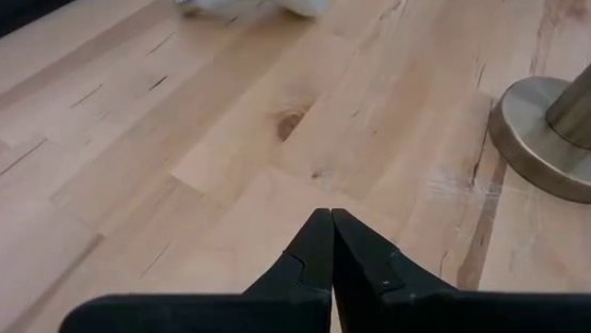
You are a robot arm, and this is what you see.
(1) Tell me the distance from the viewpoint to pixel <223, 249>. Roughly is fine.
Solution: 18 centimetres
(2) How far off is pixel <228, 188> from whoever took this picture? Roughly is fine.
Solution: 20 centimetres
(3) Please determine whether pixel <86, 273> is closer to the camera than pixel <21, 107>.
Solution: Yes
(4) Give me the depth of pixel <355, 167>. Roughly is fine.
Solution: 21 centimetres
(5) What's the z-distance of pixel <454, 146> from the camera? Roughly is fine.
Solution: 23 centimetres
